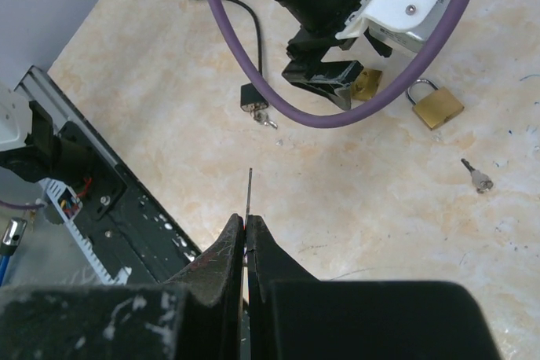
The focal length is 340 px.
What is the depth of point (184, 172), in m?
0.46
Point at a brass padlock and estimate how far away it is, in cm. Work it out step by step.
Position in the image: (439, 108)
Opposite edges: (418, 115), (446, 88)
Size in the image = sqrt((446 - 418)**2 + (115 - 88)**2) = 39 px
True size ~ 3.8 cm
Distance = focal length * true size / size in the image = 340 * 3.8 / 39 = 33.1 cm
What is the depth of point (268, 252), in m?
0.10
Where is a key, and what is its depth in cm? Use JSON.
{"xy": [483, 182], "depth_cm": 31.7}
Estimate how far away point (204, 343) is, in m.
0.05
